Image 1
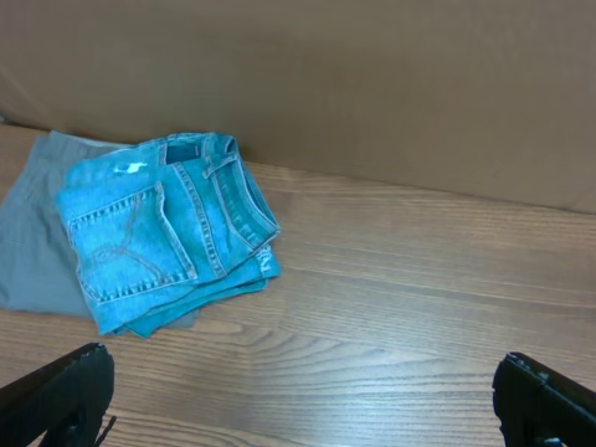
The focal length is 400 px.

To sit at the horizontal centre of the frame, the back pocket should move right.
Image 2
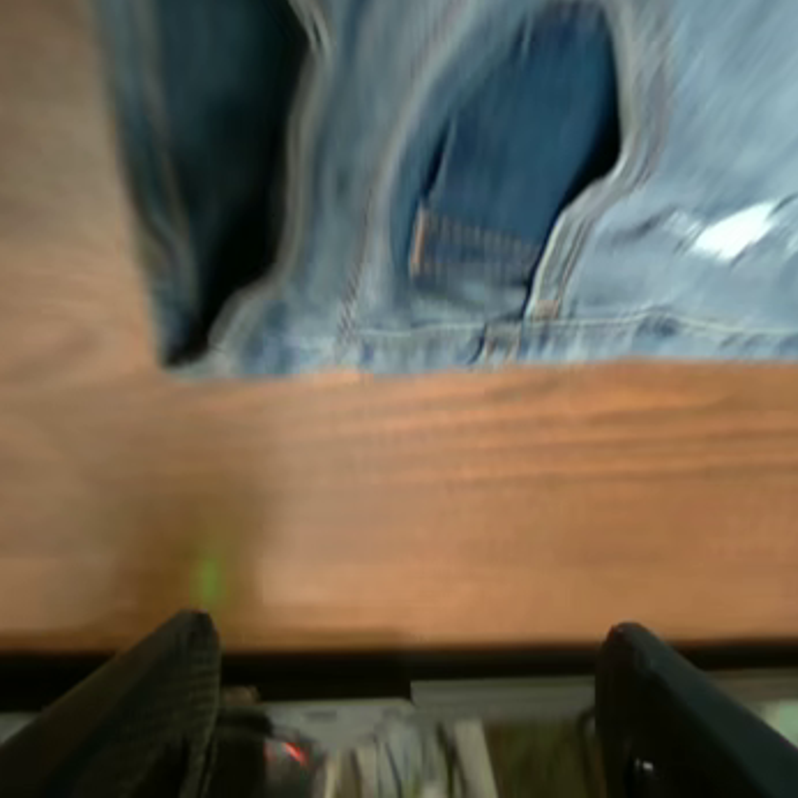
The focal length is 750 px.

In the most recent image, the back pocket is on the right.
